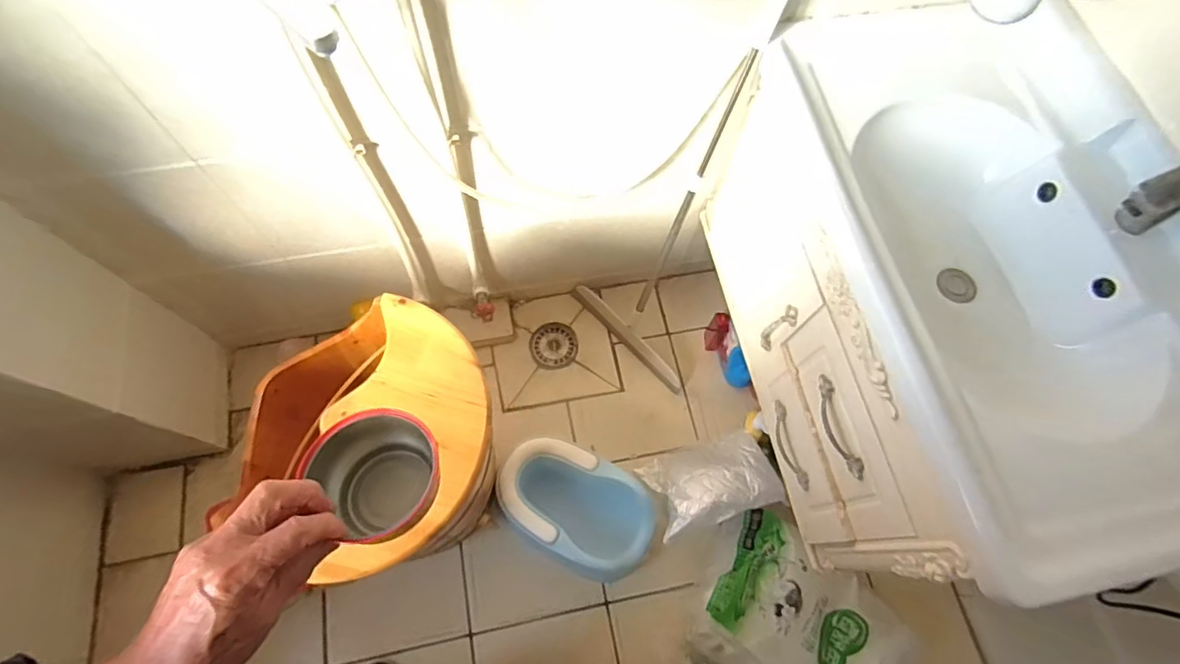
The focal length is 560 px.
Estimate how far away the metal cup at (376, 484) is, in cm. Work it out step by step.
Edge pixels: (335, 512), (431, 435)
Physical size ≈ 9.9 cm
Size in pixels = √((431 - 335)² + (512 - 435)²) = 123 px
Depth = focal length · physical size / size in pixels = 560 · 9.9 / 123 = 45.1 cm
